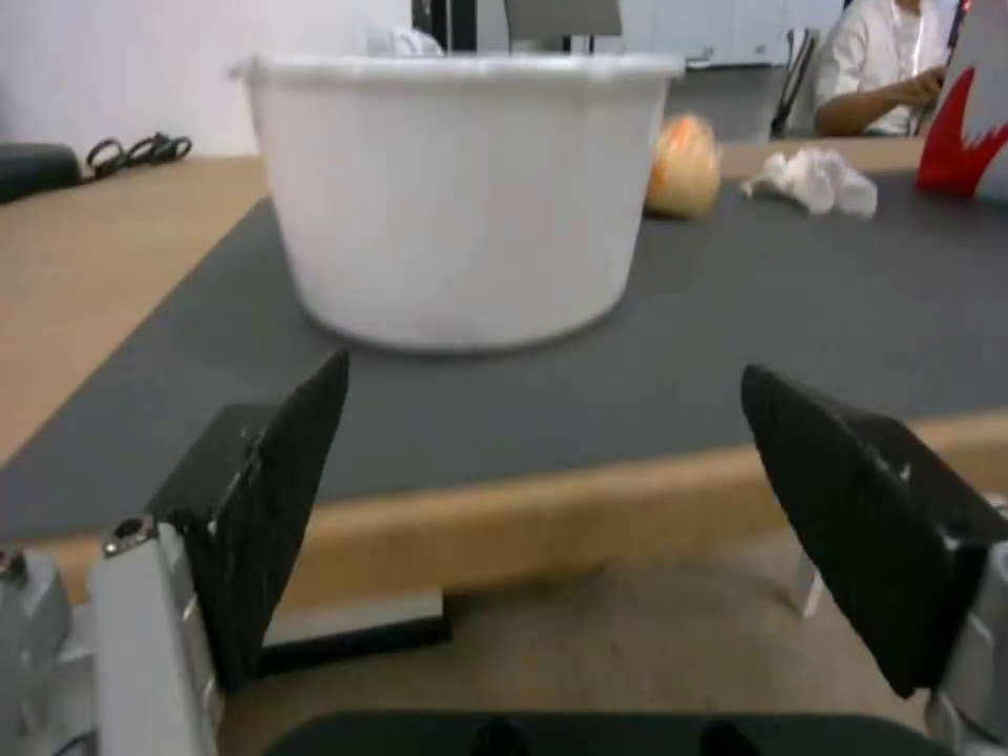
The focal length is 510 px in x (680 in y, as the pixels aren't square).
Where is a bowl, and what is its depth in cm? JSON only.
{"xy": [452, 200], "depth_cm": 18.5}
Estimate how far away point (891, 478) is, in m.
0.078
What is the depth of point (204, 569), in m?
0.073
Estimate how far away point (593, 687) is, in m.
0.989
